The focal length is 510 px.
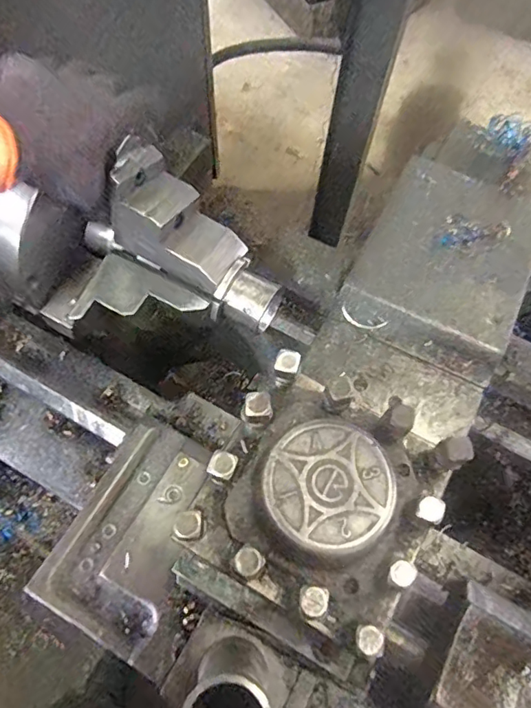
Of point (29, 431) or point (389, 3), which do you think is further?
point (389, 3)

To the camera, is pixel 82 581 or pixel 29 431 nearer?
pixel 82 581

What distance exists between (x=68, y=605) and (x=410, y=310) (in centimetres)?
44.9

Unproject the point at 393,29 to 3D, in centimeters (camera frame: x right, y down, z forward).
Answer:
(19.9, -50.3, 79.5)

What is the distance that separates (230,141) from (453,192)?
1.424 m

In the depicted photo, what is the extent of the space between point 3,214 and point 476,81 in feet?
6.761

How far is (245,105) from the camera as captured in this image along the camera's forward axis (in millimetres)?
2047

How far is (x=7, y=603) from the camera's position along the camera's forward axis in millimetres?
1238

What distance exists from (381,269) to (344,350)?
0.098m

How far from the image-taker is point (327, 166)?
1.008 meters

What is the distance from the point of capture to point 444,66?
6.793 feet

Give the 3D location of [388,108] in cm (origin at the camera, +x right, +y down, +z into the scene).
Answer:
(46.3, -92.7, 193.1)

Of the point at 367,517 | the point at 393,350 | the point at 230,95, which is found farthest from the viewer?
the point at 230,95

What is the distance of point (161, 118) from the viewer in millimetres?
801

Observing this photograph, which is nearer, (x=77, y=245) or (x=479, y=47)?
(x=77, y=245)

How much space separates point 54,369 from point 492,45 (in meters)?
2.180

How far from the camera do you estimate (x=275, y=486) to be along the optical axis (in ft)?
1.030

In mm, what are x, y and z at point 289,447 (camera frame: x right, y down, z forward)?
(15, 59, 325)

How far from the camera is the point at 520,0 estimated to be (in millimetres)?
1952

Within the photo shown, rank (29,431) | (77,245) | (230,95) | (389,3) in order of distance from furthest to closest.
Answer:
(230,95)
(389,3)
(29,431)
(77,245)

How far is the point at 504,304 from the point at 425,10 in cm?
224.4

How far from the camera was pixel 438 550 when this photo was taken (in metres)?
0.535

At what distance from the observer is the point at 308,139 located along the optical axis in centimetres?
183.9
